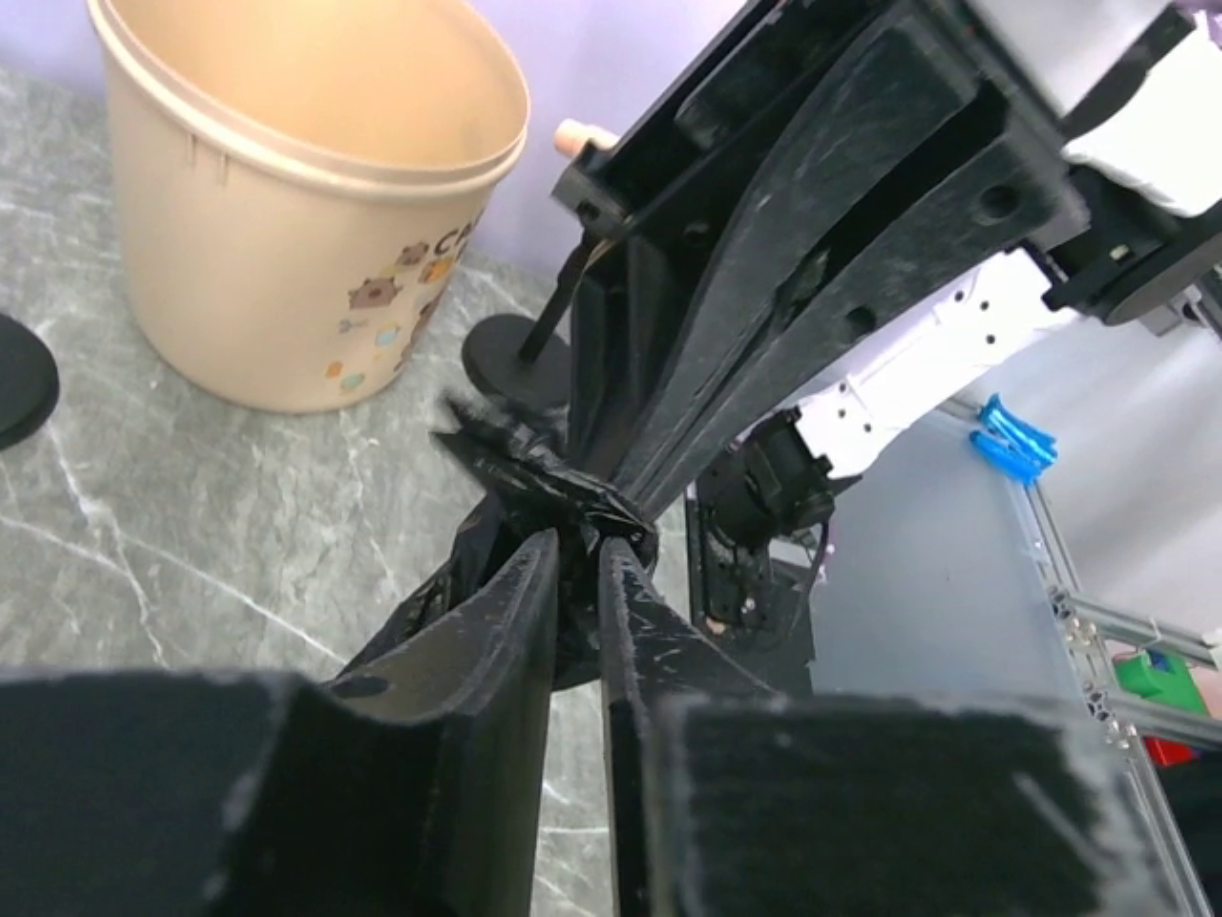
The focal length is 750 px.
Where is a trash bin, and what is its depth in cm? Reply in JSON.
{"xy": [312, 153], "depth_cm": 35.6}
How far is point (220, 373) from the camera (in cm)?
50.4
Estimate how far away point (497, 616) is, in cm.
10.0
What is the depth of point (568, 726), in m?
0.522
